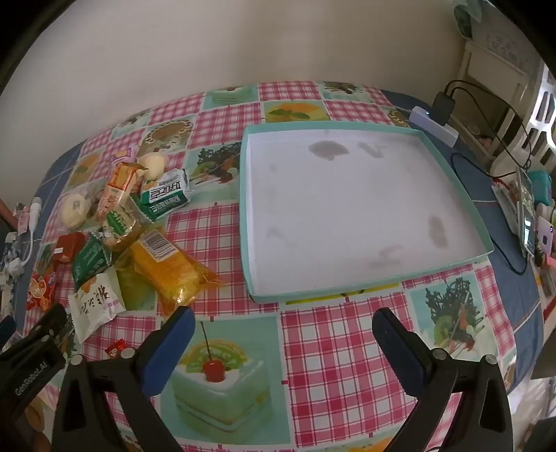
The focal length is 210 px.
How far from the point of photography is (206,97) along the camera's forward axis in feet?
1.144

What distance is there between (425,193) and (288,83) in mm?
357

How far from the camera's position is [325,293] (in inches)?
6.62

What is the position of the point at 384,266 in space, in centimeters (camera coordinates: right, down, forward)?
(9.9, 2.1, 18.9)

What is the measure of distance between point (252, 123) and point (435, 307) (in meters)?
0.359

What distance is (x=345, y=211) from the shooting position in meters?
0.219

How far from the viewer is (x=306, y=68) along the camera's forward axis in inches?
14.44

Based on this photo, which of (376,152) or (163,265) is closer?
(163,265)

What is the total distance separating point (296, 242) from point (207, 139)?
0.742ft

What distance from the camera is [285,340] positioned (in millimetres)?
161

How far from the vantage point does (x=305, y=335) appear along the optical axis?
0.163 meters

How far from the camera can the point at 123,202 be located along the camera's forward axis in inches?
8.27

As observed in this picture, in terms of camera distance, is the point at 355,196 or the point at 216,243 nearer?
the point at 216,243

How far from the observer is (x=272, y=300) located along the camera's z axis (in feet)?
0.529

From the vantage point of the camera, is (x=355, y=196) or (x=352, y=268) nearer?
(x=352, y=268)

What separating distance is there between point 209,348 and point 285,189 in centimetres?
17.9

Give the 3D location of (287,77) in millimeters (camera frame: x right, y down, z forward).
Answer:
(12, -391, 386)
